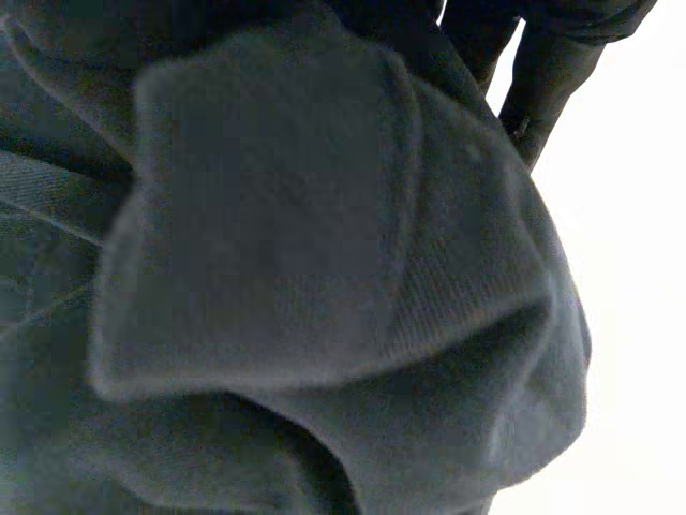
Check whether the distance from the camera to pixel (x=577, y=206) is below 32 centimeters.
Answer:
no
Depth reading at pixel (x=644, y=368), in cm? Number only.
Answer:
45.7
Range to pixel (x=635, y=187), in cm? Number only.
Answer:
51.3
